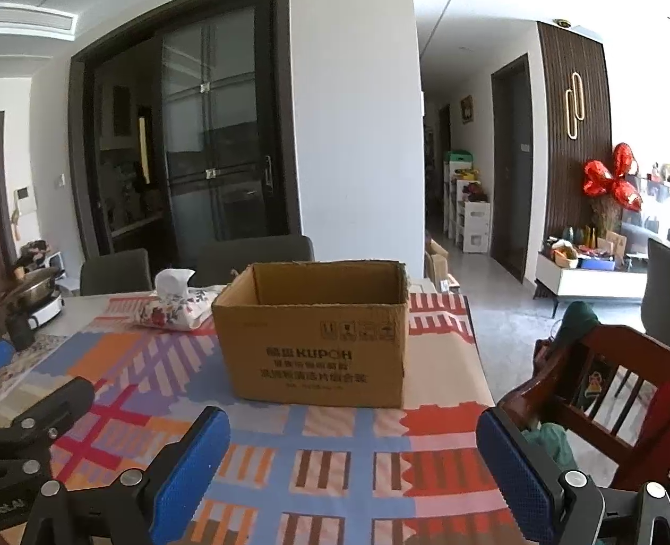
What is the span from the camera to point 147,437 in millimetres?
341

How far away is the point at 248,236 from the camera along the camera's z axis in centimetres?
173.4

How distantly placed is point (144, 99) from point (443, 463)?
12.483 ft

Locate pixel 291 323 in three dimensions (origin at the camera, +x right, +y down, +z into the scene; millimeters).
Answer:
(-48, 55, 354)

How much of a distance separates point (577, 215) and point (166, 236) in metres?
2.895

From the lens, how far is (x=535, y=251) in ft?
7.543

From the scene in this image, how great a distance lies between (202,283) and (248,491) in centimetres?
72.9

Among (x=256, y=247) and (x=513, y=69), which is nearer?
(x=256, y=247)

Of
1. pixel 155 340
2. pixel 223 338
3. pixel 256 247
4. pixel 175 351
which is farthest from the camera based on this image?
pixel 256 247

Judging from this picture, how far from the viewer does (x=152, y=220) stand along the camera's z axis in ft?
8.365

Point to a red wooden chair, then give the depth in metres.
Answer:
[594, 432], 0.374 metres

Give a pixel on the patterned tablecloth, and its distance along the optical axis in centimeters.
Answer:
(327,480), 28.5 centimeters

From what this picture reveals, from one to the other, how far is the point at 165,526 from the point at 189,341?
585 mm

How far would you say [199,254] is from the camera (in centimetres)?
93.0

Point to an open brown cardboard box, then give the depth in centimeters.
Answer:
[314,339], 35.7 centimeters

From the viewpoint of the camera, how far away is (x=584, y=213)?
200.1cm

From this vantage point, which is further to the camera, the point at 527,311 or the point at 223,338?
the point at 527,311

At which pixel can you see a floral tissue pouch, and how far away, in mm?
[173,310], 612 mm

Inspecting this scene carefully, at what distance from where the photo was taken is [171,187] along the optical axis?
167.1 cm

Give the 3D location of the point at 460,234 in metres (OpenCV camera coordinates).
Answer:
(1.463, -0.473, 3.644)

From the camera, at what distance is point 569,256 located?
1.831 meters
